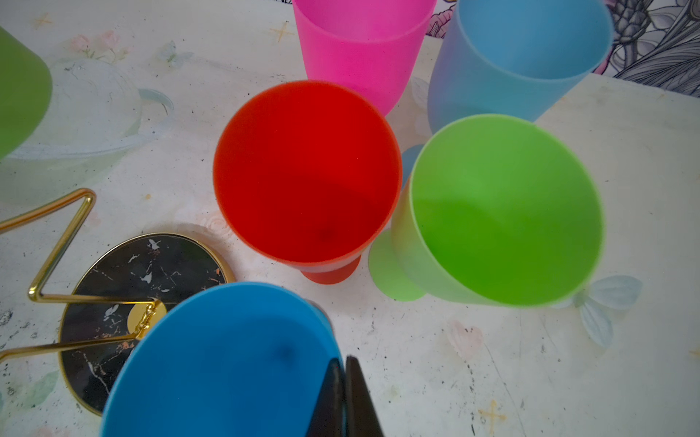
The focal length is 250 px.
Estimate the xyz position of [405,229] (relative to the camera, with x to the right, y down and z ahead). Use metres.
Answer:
(0.029, -0.001, 0.114)

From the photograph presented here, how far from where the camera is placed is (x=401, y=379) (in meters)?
0.24

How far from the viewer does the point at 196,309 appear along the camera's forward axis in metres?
0.10

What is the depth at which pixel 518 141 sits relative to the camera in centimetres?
12.3

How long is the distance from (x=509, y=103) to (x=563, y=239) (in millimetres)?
74

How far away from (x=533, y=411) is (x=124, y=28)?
2.128ft

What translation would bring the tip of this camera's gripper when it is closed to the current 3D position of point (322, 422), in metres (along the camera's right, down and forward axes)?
(-0.004, -0.004, -0.031)

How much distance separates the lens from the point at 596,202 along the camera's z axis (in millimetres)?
107

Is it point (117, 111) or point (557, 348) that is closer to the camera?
point (557, 348)

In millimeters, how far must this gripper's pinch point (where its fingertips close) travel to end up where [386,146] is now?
93

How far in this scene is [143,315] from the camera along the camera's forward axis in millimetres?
227

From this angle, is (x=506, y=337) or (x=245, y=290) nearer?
(x=245, y=290)

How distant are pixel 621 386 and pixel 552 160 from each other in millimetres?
275

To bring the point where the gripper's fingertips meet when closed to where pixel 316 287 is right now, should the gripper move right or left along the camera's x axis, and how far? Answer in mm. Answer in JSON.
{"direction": "left", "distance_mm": 27}

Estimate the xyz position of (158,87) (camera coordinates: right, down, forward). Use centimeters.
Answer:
(-23.6, -17.3, 31.4)

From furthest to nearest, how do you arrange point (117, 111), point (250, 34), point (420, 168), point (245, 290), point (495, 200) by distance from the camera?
1. point (250, 34)
2. point (117, 111)
3. point (495, 200)
4. point (420, 168)
5. point (245, 290)

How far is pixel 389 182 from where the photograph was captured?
11.8cm

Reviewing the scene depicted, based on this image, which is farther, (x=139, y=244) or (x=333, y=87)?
(x=139, y=244)

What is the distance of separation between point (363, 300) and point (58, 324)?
30.6 centimetres

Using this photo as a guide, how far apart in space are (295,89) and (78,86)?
1.258 feet

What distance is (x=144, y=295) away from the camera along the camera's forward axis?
0.760ft

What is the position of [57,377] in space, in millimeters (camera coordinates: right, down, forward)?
(-273, 129, 232)

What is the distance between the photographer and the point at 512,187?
14.4cm

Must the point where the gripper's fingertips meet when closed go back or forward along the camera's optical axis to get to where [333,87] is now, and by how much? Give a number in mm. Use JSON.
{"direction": "forward", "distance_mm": 22}

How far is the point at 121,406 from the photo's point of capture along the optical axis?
81 mm

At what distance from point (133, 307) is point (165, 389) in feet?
0.60

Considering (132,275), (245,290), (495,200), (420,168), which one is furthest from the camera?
(132,275)
